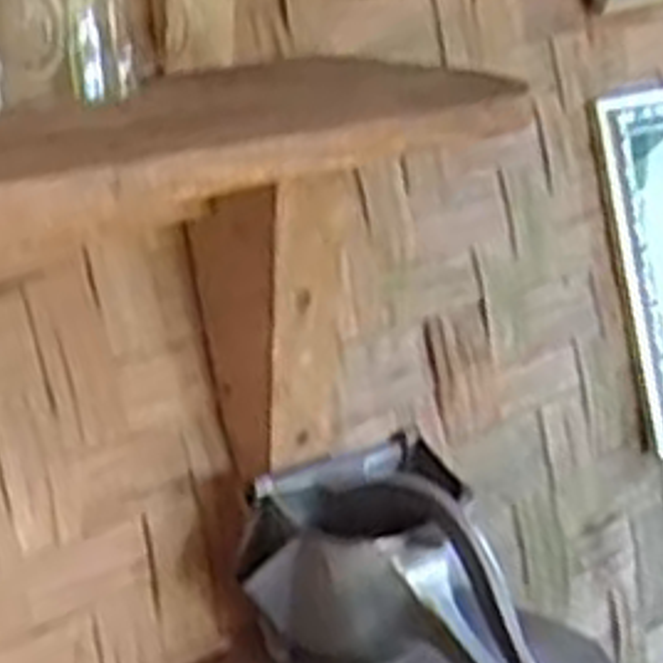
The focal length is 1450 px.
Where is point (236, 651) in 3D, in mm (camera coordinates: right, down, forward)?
(-51, 173, 785)

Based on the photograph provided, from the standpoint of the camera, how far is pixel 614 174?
1.036 meters

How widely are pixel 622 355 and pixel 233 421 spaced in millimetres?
353

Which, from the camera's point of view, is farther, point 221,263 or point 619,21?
point 619,21

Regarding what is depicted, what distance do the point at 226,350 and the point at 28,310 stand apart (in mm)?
112

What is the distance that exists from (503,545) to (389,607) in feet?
0.777

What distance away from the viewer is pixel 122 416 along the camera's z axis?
74.8 cm

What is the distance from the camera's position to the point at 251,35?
0.822 meters

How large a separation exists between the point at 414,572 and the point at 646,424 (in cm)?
36.2

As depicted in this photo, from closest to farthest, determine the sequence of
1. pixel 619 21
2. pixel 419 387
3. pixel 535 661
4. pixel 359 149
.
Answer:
pixel 359 149, pixel 535 661, pixel 419 387, pixel 619 21

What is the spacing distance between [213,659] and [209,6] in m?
0.352

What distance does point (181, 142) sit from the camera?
0.565 m

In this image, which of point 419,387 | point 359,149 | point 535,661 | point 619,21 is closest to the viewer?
point 359,149

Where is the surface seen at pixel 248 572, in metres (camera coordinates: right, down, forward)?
(-0.042, 0.123, 0.743)

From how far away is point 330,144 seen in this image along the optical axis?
0.585 m

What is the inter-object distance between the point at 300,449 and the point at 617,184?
37.8cm

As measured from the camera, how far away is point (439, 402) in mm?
912

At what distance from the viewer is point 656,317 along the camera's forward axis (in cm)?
104.0

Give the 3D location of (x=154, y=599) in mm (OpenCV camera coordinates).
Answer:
(-93, 141, 764)

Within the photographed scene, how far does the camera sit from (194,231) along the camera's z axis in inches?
30.45

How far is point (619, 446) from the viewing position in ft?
3.353

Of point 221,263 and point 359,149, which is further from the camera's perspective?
point 221,263
